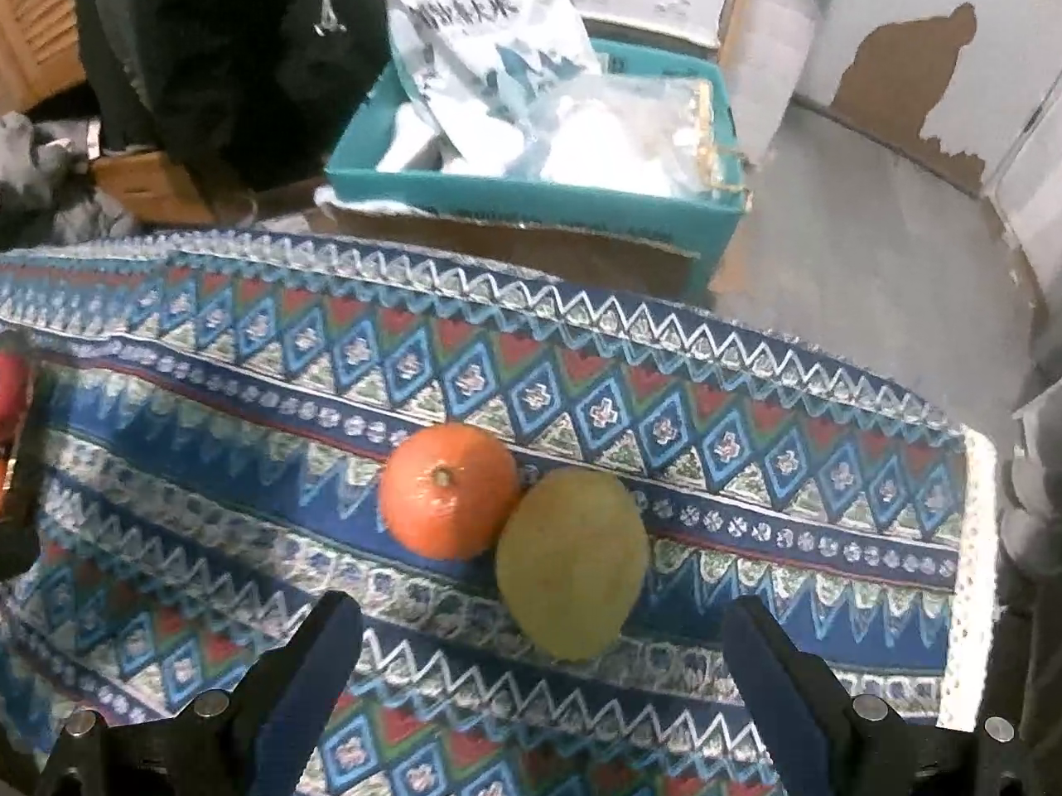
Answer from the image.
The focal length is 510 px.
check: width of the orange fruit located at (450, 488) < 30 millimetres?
No.
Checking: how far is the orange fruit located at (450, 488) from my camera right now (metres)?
~0.209 metres.
